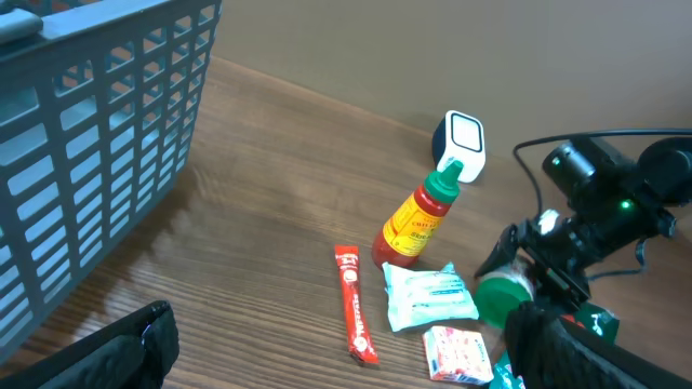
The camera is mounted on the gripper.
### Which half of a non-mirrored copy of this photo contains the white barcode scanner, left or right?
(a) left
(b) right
b

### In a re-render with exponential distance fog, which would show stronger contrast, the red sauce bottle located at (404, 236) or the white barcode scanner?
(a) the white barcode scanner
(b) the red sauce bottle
b

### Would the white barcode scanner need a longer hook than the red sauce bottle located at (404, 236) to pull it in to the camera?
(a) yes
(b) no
a

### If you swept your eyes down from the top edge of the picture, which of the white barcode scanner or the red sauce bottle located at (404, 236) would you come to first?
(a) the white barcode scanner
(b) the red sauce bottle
a

